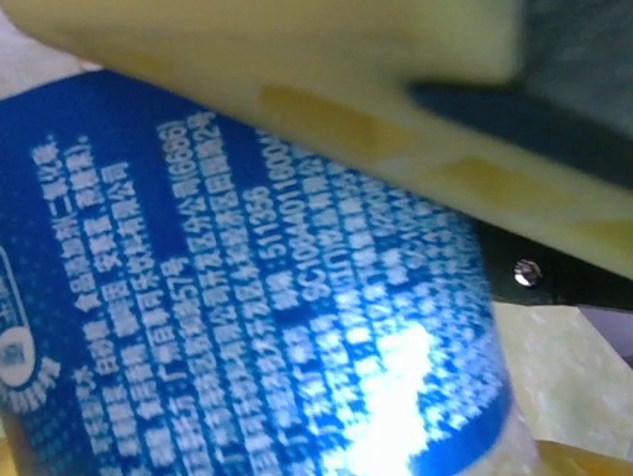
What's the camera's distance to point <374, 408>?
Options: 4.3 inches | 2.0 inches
2.0 inches
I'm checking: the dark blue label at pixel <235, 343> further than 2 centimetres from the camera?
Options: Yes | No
Yes
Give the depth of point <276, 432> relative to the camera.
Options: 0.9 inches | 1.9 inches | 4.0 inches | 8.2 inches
1.9 inches
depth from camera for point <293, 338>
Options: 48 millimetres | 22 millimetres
48 millimetres
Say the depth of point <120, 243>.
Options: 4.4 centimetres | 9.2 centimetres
4.4 centimetres
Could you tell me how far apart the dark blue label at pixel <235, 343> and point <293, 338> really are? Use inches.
0.2 inches
